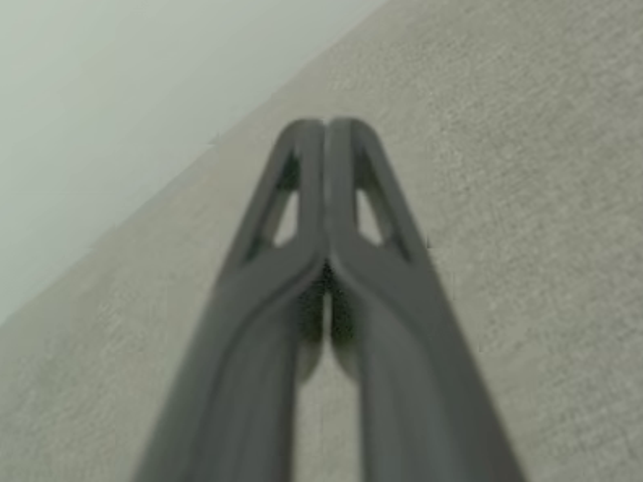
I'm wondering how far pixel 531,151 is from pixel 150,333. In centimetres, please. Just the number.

23.2

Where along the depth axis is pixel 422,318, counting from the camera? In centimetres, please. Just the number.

7.2

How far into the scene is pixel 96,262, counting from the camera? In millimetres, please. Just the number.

576

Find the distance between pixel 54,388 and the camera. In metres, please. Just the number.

0.481

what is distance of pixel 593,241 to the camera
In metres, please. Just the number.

0.234

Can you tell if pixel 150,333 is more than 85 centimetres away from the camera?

No.

